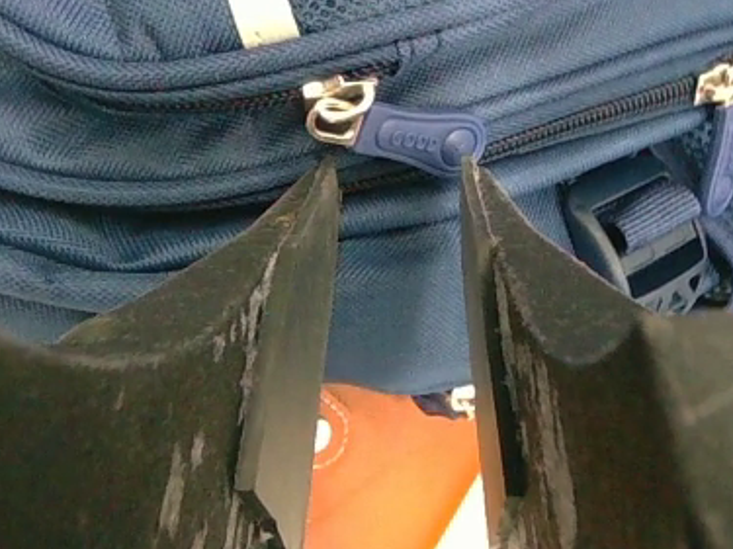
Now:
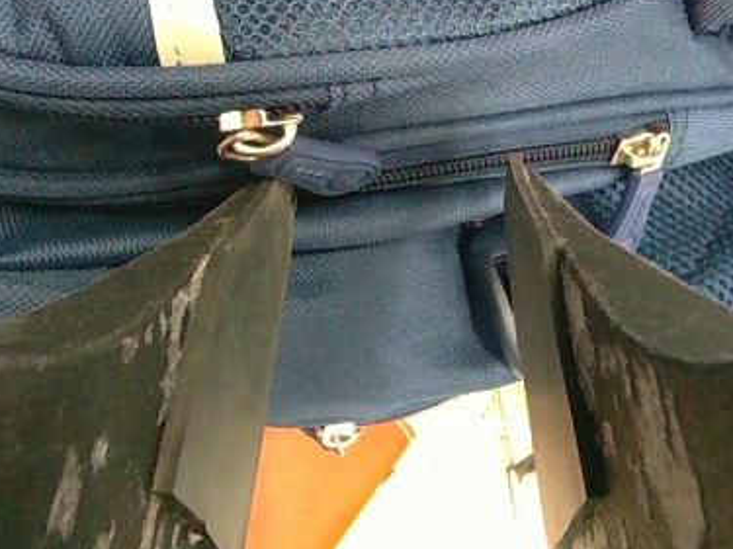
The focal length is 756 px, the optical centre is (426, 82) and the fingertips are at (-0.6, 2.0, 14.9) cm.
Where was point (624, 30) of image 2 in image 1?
out of view
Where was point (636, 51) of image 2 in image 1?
out of view
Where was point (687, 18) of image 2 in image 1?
out of view
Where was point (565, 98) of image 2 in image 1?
[636, 43]
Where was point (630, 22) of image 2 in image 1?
out of view
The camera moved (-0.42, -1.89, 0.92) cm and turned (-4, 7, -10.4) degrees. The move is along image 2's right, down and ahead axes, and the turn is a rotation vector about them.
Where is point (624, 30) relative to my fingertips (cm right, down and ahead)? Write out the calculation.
Same point in image 1: out of view, so can't triangulate
Estimated depth ~ 17.4 cm
Right of the camera = (x - centre x) * depth / focal length = (624 - 426) * 17.4 / 756 = 4.6 cm
Down from the camera = (y - centre y) * depth / focal length = (30 - 82) * 17.4 / 756 = -1.2 cm
Offset = (right, down, depth) - fingertips = (4.6, -1.2, 17.4) - (-0.6, 2.0, 14.9) = (5.2, -3.2, 2.5) cm
Between the fingers? no
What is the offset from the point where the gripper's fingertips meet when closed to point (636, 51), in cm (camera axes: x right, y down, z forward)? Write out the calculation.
Same point in image 1: out of view, so can't triangulate
Estimated depth ~ 17.7 cm
Right of the camera = (x - centre x) * depth / focal length = (636 - 426) * 17.7 / 756 = 4.9 cm
Down from the camera = (y - centre y) * depth / focal length = (51 - 82) * 17.7 / 756 = -0.7 cm
Offset = (right, down, depth) - fingertips = (4.9, -0.7, 17.7) - (-0.6, 2.0, 14.9) = (5.5, -2.7, 2.8) cm
Between the fingers? no
